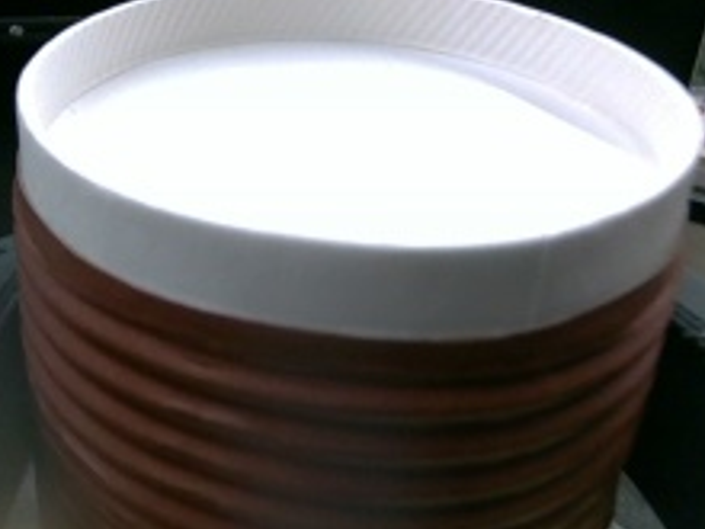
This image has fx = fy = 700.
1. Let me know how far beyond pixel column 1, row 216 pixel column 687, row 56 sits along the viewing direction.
0.6 ft
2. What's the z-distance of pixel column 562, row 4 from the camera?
4.5 ft
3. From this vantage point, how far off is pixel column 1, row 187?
3.7 ft
